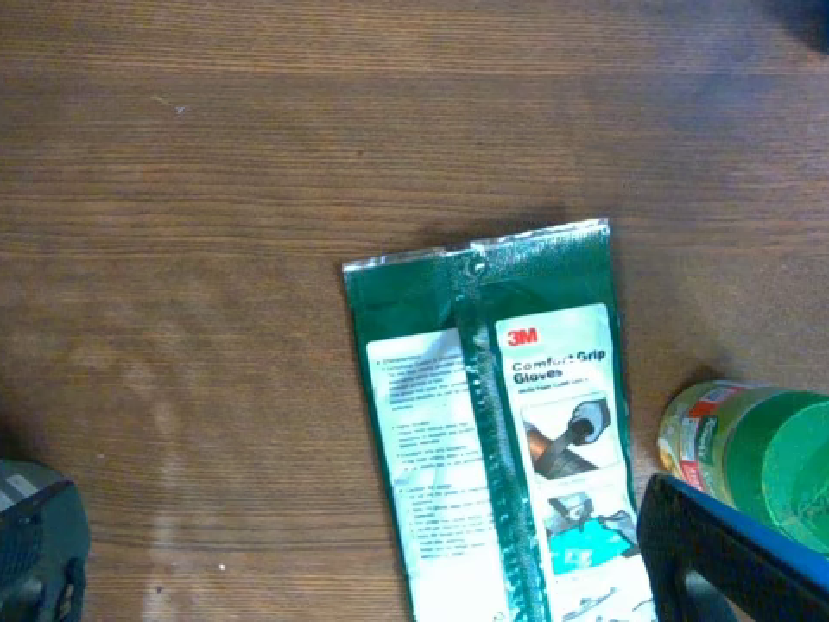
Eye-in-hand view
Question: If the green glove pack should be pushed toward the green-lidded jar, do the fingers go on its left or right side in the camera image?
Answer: left

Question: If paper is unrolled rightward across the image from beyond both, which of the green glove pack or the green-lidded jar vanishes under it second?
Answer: the green-lidded jar

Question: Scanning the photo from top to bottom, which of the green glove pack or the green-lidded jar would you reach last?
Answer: the green-lidded jar

